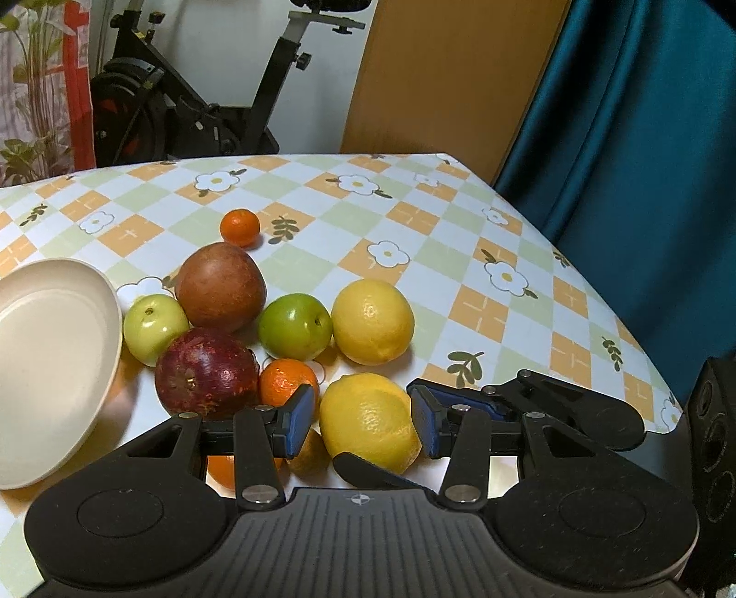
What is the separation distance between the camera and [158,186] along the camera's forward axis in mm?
341

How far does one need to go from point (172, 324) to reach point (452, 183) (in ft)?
1.494

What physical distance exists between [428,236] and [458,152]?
0.328 metres

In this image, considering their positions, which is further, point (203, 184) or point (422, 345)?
point (203, 184)

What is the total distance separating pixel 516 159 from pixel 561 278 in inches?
12.21

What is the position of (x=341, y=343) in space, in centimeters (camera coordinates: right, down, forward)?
(-1.3, 2.1, 22.1)

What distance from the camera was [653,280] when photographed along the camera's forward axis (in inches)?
13.68

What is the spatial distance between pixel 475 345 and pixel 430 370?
54 millimetres

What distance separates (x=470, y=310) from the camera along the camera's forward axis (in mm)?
305

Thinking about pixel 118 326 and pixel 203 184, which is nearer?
pixel 118 326

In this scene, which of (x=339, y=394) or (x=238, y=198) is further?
(x=238, y=198)

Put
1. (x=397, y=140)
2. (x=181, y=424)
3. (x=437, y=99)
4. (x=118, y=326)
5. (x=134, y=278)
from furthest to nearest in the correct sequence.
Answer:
1. (x=397, y=140)
2. (x=437, y=99)
3. (x=134, y=278)
4. (x=118, y=326)
5. (x=181, y=424)

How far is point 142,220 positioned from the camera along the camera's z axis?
0.963ft

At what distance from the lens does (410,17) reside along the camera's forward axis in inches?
16.14

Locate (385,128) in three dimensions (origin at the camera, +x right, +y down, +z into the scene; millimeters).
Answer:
(45, -337, 573)

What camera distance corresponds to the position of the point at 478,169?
2.000ft

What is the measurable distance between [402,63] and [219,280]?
0.516 metres

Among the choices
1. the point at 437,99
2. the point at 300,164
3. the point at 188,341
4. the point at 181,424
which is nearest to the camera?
the point at 181,424

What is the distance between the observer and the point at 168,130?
0.895 m

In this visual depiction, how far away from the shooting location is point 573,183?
0.488 meters

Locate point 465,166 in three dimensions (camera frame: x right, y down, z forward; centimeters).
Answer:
(20.5, -28.1, 60.8)

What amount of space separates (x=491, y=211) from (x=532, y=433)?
44.9 centimetres

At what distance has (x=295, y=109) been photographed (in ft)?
3.511
